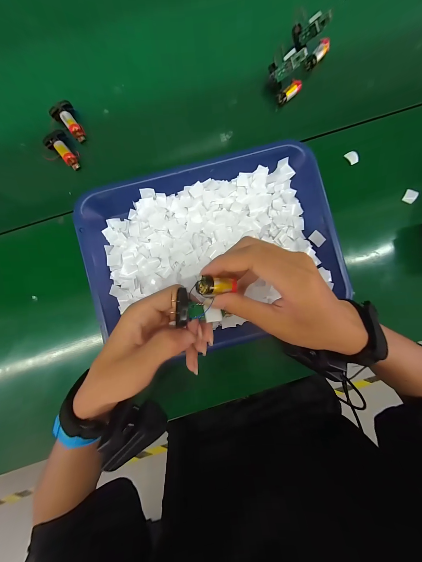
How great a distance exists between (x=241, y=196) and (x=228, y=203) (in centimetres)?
2.0

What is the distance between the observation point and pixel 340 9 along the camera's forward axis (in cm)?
30.7

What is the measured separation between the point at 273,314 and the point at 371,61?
0.490m

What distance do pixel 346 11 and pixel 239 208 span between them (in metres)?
0.367

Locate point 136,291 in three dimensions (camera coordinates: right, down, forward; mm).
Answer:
(-104, 15, 272)

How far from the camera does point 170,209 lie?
0.282 meters

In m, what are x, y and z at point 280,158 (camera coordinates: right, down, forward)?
(0.099, -0.174, 0.276)

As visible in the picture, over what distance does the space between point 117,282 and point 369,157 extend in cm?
61.6

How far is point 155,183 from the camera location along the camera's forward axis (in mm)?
266

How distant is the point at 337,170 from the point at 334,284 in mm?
439

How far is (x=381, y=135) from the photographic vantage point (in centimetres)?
42.8

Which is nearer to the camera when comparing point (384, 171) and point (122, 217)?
point (122, 217)

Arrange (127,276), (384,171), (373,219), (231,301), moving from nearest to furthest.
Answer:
1. (231,301)
2. (127,276)
3. (384,171)
4. (373,219)

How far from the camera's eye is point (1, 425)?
301mm

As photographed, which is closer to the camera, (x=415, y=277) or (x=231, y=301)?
(x=231, y=301)

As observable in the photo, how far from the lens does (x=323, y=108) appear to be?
0.394m

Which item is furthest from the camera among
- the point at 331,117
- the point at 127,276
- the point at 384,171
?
the point at 384,171

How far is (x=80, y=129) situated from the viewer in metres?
0.287

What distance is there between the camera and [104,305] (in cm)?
26.2

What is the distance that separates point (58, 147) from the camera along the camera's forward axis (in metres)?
0.278

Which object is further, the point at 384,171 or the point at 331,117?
the point at 384,171

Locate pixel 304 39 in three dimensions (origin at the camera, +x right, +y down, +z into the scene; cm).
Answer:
(13.5, -34.9, 28.1)

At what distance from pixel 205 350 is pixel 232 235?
0.169 m
